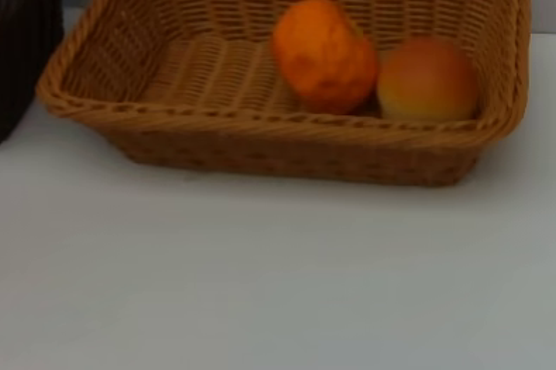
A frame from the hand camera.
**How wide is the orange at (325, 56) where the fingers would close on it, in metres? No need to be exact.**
Around 0.07 m, I'd say.

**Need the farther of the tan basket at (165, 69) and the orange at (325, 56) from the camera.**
The tan basket, it's more distant.

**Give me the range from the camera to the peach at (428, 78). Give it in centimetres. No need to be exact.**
It's roughly 49 cm from the lens.

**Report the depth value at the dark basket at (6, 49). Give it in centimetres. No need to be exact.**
51 cm, roughly.

